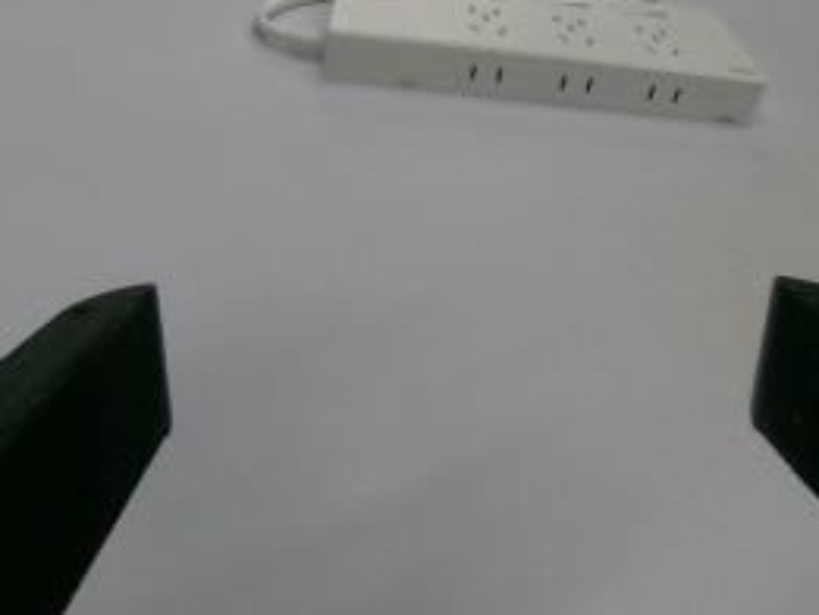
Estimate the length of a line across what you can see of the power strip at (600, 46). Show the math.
Physical size ≈ 20.9 cm
Edges: (332, 17), (753, 64)
Size in pixels = √((753 − 332)² + (64 − 17)²) = 424 px
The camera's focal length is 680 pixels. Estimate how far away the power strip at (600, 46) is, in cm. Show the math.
Distance from the camera = focal length × physical size / size in pixels = 680 × 20.9 / 424 = 33.5 cm
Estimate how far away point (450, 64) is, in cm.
32.1
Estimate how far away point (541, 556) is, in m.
0.167
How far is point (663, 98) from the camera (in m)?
0.331
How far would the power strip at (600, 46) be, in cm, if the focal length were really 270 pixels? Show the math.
Distance from the camera = focal length × physical size / size in pixels = 270 × 20.9 / 424 = 13.3 cm
